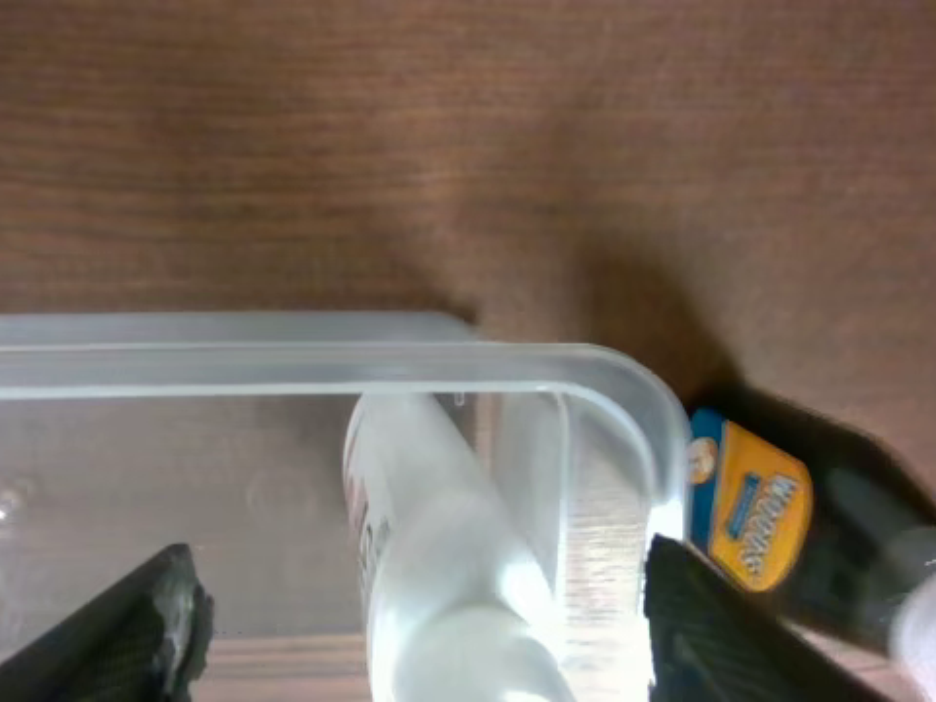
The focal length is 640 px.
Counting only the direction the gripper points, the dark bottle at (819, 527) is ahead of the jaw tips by 4.2 cm.
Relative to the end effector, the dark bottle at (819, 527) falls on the right.
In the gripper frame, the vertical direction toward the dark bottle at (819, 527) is down.
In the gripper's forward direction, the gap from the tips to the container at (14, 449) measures 9.0 cm.
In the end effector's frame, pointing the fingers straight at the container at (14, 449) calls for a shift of 11.8 cm to the left and 3.7 cm down.
